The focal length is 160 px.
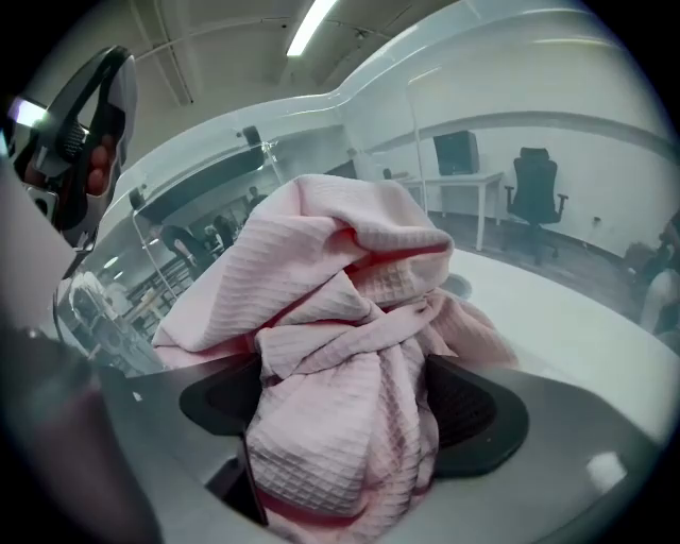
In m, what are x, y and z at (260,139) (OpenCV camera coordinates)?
(-1.337, -2.296, 2.045)

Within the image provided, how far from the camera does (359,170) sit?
3305 millimetres

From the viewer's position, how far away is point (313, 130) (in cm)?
240.7

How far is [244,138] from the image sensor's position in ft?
6.29

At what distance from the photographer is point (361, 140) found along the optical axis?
8.951 ft

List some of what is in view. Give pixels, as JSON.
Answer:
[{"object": "pink cloth", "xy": [341, 309]}]

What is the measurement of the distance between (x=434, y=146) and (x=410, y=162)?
522 mm

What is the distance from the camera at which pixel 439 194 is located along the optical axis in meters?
2.14

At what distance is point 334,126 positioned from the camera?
8.500ft

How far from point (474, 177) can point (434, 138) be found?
0.81 meters

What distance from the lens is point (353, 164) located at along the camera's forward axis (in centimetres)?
330.4

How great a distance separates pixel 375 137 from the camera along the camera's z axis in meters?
2.47

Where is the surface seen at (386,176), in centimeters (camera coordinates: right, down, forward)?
(88.3, -193.0, 275.8)
